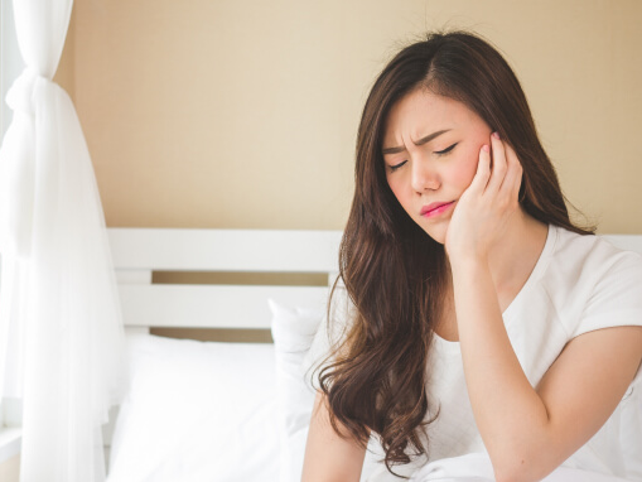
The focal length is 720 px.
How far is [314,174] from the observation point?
2.34m

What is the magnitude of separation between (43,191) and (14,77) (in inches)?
19.6

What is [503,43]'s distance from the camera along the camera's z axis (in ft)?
7.58

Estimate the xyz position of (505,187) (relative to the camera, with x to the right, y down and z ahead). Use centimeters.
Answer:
(30, -9, 119)

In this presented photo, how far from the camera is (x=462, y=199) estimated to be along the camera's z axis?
119cm

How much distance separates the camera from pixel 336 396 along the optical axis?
1291mm

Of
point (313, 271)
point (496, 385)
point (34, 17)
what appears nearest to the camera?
point (496, 385)

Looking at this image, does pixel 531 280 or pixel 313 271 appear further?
pixel 313 271

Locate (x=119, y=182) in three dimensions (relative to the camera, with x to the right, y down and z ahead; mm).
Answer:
(-664, -193, 2353)

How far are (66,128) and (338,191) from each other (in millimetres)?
900

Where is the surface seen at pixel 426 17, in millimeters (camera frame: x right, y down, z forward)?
(336, -710, 2301)

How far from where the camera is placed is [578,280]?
1.25m

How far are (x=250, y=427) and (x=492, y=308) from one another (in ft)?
2.99

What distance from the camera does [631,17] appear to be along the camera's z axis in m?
2.31

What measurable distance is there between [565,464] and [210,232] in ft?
4.27

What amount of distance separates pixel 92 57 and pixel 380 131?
4.70 ft

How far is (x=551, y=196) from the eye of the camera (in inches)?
52.8

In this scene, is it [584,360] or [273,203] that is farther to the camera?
[273,203]

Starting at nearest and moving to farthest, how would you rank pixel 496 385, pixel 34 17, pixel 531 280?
1. pixel 496 385
2. pixel 531 280
3. pixel 34 17

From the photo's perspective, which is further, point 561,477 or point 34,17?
point 34,17

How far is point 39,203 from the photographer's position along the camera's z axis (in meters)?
1.65

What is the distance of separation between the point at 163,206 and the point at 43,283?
2.48 ft

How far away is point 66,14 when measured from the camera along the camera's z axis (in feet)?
5.91
